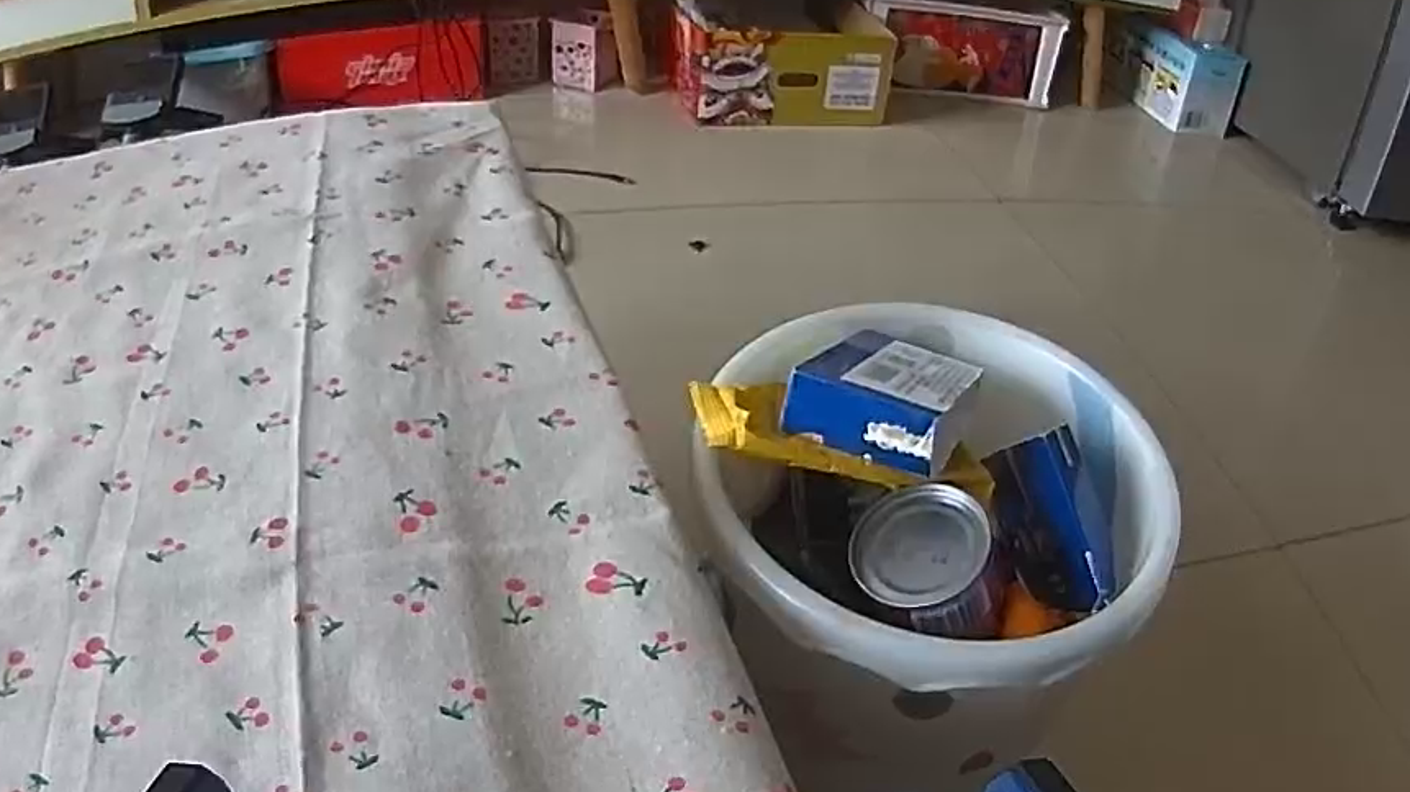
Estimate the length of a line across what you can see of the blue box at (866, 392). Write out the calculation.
Actual span ≈ 5.8 cm
Endpoints: (795, 368), (953, 423)
Span in the image = √((953 − 795)² + (423 − 368)²) = 167 px
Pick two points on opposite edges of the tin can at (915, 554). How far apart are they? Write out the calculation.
Actual span ≈ 5.7 cm
Endpoints: (851, 542), (1007, 573)
Span in the image = √((1007 − 851)² + (573 − 542)²) = 159 px
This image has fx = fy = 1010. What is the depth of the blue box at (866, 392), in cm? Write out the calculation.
Distance from the camera = focal length × actual span / span in the image = 1010 × 5.8 / 167 = 35.1 cm
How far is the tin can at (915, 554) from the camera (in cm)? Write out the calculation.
Distance from the camera = focal length × actual span / span in the image = 1010 × 5.7 / 159 = 36.2 cm
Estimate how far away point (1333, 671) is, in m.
0.658
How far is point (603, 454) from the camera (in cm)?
34.2
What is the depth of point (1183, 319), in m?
1.002
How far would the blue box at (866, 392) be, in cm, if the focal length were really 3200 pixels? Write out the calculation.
Distance from the camera = focal length × actual span / span in the image = 3200 × 5.8 / 167 = 111.1 cm
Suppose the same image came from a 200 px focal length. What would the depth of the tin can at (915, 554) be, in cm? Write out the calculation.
Distance from the camera = focal length × actual span / span in the image = 200 × 5.7 / 159 = 7.2 cm
